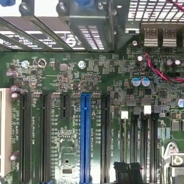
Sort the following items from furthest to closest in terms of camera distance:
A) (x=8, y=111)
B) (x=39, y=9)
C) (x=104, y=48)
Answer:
(x=8, y=111) > (x=104, y=48) > (x=39, y=9)

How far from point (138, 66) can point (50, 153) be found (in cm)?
12.7

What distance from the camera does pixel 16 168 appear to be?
238 millimetres

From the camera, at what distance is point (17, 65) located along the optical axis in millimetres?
237

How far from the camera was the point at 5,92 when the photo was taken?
22.5 centimetres

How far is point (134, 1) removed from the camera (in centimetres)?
14.3

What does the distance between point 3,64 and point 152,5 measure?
163 millimetres

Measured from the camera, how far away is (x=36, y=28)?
15.0 cm

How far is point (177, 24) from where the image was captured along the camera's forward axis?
18.5 centimetres

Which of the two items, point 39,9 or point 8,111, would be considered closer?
point 39,9

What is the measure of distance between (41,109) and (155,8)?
0.469ft

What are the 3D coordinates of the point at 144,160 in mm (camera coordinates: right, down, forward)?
(53, 69, 221)

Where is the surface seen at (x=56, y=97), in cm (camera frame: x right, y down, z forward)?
(-3.5, 0.6, 23.2)

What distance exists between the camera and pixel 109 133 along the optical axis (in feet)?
0.74

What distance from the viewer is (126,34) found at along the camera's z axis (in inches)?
8.21

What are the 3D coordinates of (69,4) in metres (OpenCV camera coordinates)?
(-0.012, -0.047, 0.118)

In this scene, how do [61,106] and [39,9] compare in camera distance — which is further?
[61,106]

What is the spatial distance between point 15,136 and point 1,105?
36 mm

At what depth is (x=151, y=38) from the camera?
20.4cm

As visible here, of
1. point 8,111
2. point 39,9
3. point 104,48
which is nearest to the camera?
point 39,9

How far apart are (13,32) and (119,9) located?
79mm

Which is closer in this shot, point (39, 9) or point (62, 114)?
point (39, 9)

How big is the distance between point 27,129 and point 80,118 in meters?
0.06
